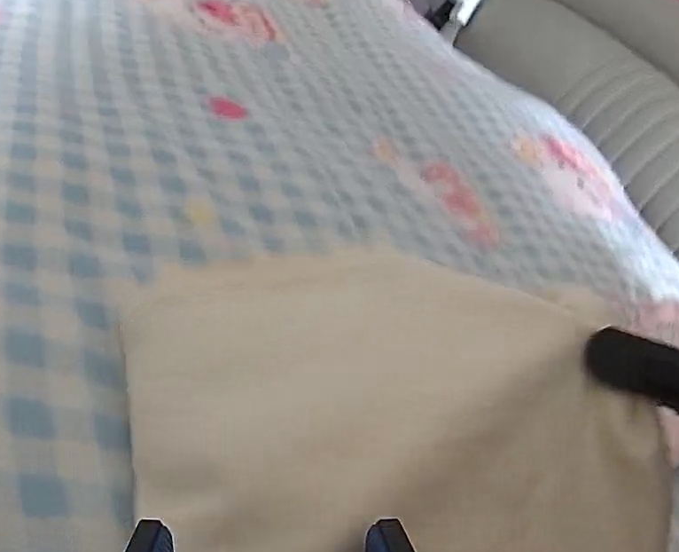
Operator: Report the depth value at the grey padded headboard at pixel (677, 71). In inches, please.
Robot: Roughly 36.8in.
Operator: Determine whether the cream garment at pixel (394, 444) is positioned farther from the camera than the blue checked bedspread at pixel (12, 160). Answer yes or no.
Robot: no
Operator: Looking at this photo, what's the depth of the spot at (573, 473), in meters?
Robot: The camera is 0.154m from the spot at (573, 473).
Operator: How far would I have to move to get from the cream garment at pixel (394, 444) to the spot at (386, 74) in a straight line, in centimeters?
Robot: My estimate is 69.4cm.
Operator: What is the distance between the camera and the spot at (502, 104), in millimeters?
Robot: Depth: 815mm.
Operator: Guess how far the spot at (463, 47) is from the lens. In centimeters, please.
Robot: Maybe 138.8cm.
